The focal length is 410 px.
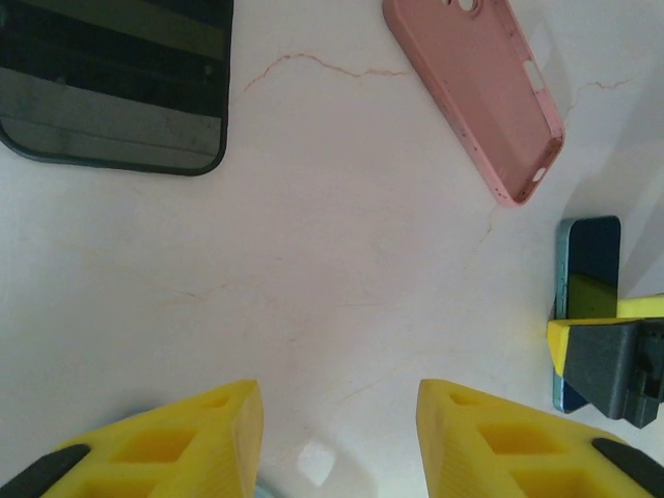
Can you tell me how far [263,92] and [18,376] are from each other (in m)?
0.142

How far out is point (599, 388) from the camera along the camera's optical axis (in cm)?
24.4

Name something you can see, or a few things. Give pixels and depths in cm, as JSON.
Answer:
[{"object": "blue-edged phone", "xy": [586, 270], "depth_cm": 29.9}, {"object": "case", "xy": [477, 93], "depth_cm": 24.0}]

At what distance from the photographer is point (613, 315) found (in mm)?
311

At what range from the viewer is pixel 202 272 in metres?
0.169

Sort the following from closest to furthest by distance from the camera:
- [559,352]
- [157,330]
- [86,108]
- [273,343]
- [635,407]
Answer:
[86,108] → [157,330] → [273,343] → [635,407] → [559,352]

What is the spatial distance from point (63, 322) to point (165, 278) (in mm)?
37

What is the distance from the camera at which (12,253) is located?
137 mm

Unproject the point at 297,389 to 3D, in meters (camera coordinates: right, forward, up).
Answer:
(-0.017, 0.196, -0.068)

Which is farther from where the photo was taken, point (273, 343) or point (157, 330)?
point (273, 343)

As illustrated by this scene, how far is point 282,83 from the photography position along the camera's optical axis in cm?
18.1

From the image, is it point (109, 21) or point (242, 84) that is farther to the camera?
point (242, 84)

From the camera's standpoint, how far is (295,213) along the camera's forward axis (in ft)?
0.619

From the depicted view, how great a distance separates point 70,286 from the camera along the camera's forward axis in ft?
0.479

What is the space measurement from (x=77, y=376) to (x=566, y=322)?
28.8cm

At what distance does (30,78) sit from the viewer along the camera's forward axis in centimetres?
12.9

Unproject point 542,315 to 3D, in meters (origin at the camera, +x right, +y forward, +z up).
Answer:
(0.150, 0.291, -0.048)

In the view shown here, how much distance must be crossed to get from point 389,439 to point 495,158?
0.179 meters
